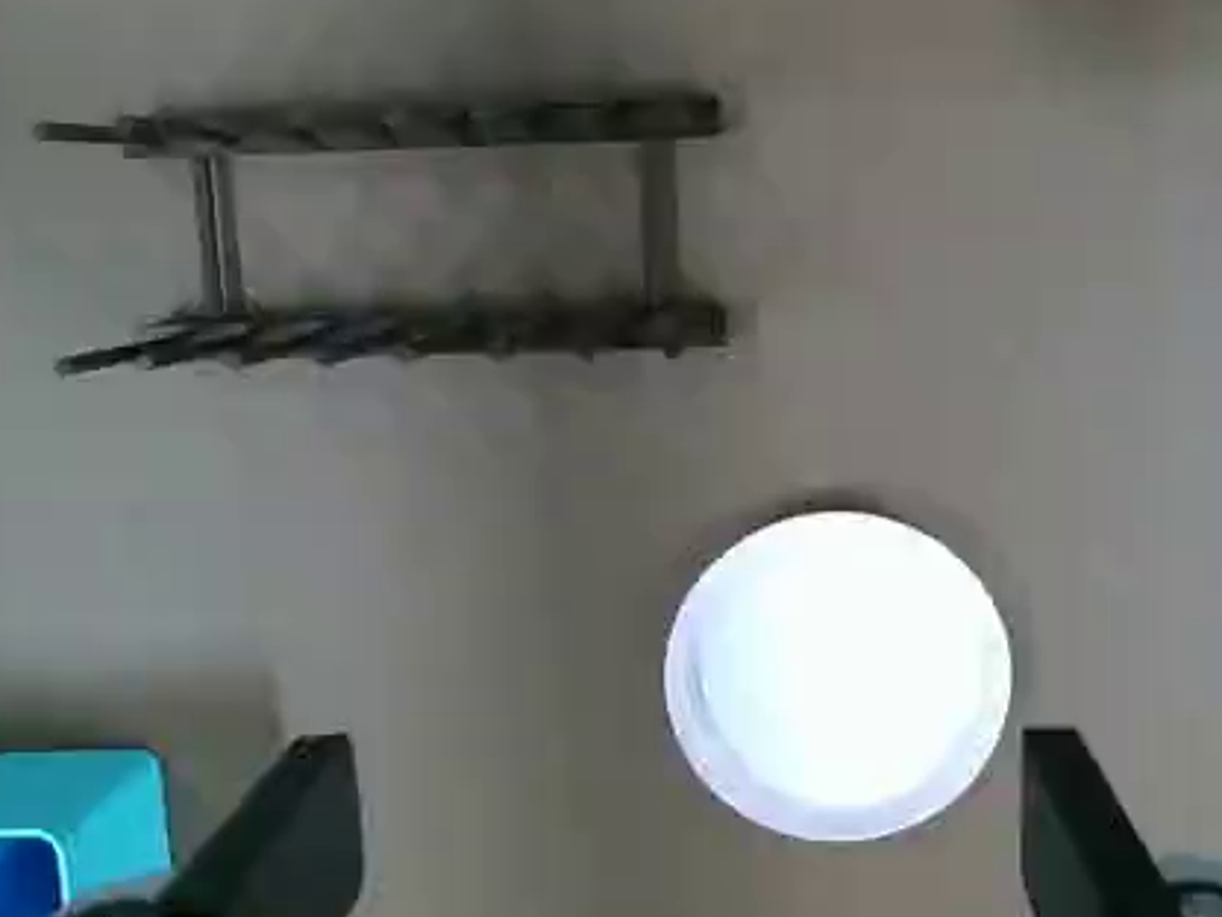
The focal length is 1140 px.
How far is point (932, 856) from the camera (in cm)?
63.6
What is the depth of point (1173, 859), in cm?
62.9
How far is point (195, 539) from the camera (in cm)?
62.5
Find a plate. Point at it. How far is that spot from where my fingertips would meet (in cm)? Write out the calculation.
Where the fingertips would meet: pixel (699, 738), depth ≈ 15.6 cm
Plate: pixel (838, 671), depth ≈ 62.3 cm
Ahead = object depth − fingertip depth = 62.3 − 15.6 = 46.7 cm
Right of the fingertips ≈ 5.1 cm
Down from the fingertips ≈ 12.7 cm
Straight-line distance = √(ahead² + right² + down²) = √(46.7² + 5.1² + 12.7²) = 48.7 cm
